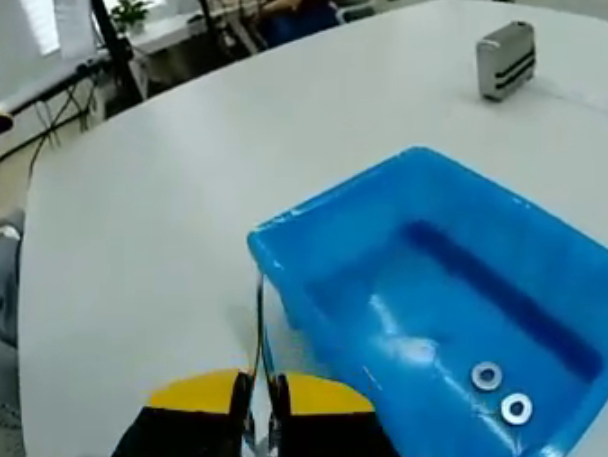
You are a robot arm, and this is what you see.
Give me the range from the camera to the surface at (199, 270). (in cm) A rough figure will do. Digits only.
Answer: 25
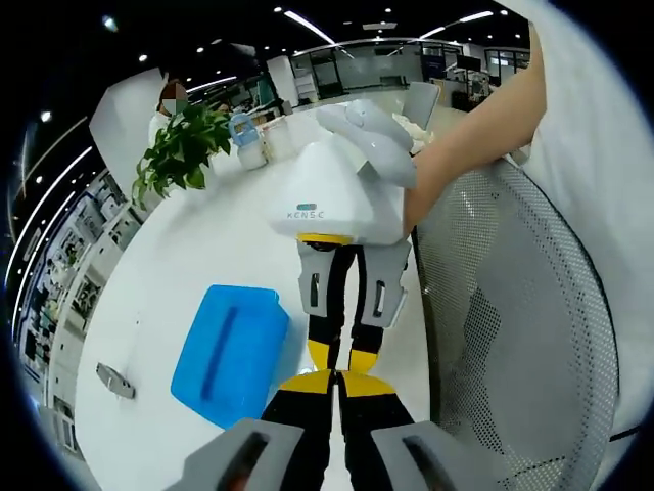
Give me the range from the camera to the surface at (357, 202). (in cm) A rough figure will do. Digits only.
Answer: 9
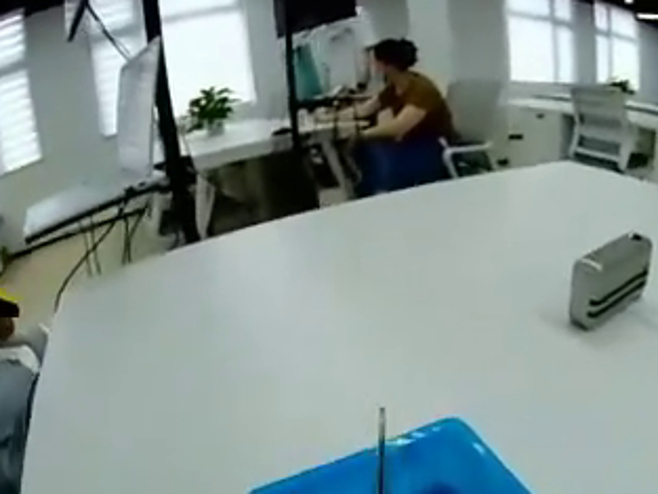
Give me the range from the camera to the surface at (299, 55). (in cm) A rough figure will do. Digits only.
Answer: 178
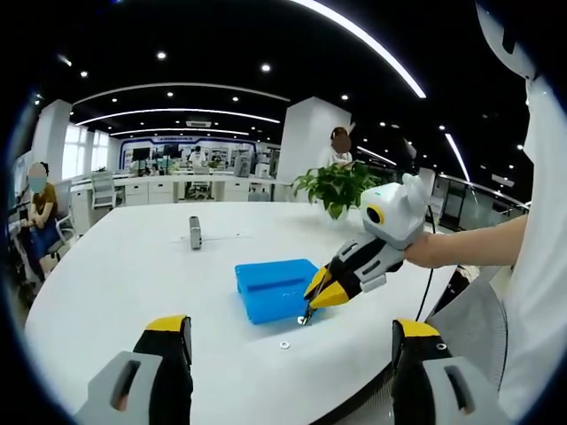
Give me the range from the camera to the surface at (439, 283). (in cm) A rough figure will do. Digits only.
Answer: 45
